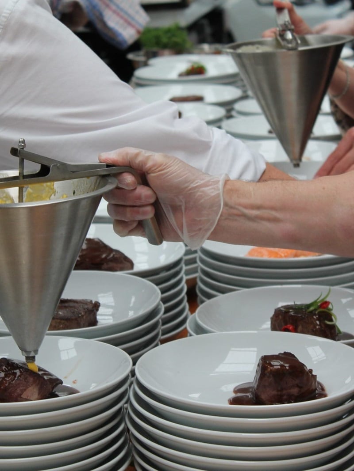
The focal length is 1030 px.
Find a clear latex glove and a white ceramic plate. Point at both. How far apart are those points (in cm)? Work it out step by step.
Clear latex glove: pixel (171, 193), depth ≈ 139.8 cm
White ceramic plate: pixel (264, 263), depth ≈ 161.9 cm
Gap across the image ≈ 17.5 cm
Depth gap = 161.9 − 139.8 = 22.1 cm
Distance = √(gap across the image² + depth gap²) = √(17.5² + 22.1²) = 28.2 cm
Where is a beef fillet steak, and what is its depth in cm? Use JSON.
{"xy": [101, 257], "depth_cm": 167.0}
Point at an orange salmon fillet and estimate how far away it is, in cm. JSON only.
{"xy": [278, 253], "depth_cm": 170.9}
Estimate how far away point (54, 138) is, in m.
1.53
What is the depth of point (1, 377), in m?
1.24
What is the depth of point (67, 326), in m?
1.44
